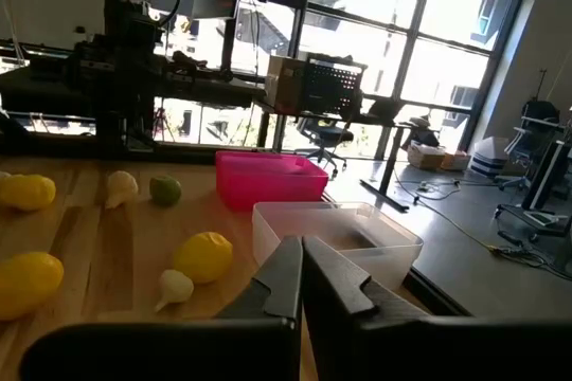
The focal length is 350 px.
If you ran a tape measure from the lens to each object, which of the lime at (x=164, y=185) or the garlic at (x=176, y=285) would give the smaller reading?
the garlic
To make the garlic as far from the camera as the lime, which way would the garlic need to move, away from the camera or toward the camera?
away from the camera
Suppose a toy car drives from the yellow lemon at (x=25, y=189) straight to the photo's left side. Does it have to cross the middle of the photo?
no
Suppose the frame were flipped horizontally; would the garlic then be rightward of the yellow lemon?
no
If your eyes travel up the frame, which of the yellow lemon or the garlic is the final one they meet?
the yellow lemon
A puck slides from the garlic horizontally toward the right border of the image. Will it go over the image's central vertical line?
yes
